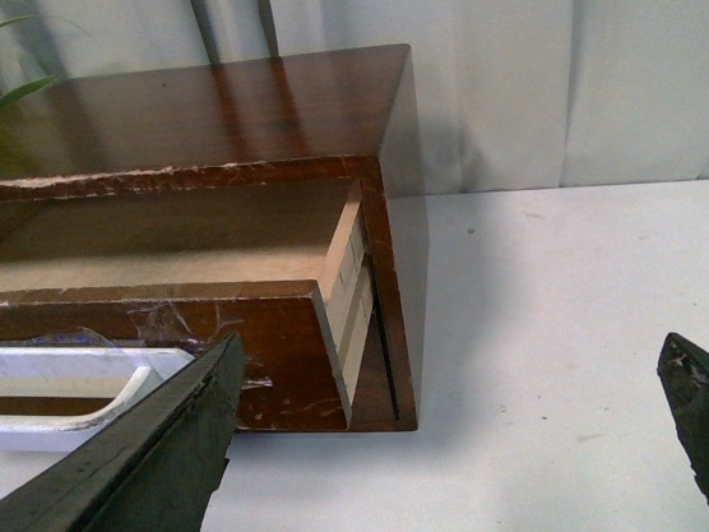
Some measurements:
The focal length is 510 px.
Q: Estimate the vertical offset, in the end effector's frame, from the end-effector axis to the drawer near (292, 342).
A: 6.9 centimeters down
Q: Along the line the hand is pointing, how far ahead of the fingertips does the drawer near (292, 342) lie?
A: about 7.7 centimeters
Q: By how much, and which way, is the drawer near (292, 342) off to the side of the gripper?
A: 5.1 centimeters to the left
